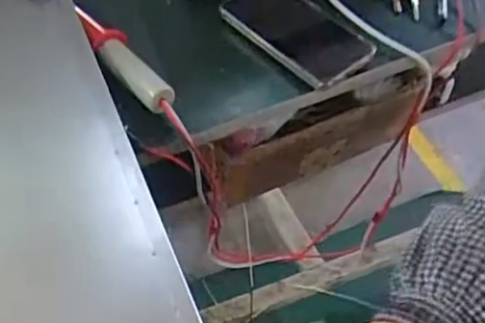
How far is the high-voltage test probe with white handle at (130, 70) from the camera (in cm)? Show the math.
Edges: (105, 38), (171, 104)
Real size ~ 9.3 cm
Size in pixels = sqrt((171 - 105)**2 + (104 - 38)**2) = 93 px
Focal length ~ 620 px
Distance = focal length * real size / size in pixels = 620 * 9.3 / 93 = 62.0 cm
